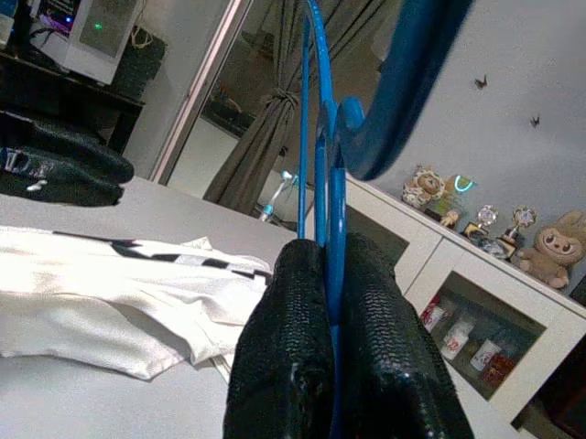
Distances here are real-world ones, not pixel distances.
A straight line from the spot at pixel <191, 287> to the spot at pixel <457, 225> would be 1155 millimeters long.
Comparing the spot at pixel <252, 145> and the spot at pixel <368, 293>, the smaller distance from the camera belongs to the spot at pixel <368, 293>.
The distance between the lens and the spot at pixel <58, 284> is 298 millimeters.
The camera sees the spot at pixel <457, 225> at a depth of 1279 millimeters.
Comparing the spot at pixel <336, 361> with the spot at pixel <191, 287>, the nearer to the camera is the spot at pixel <336, 361>.
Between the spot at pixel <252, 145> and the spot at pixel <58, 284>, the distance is 1296 millimeters.
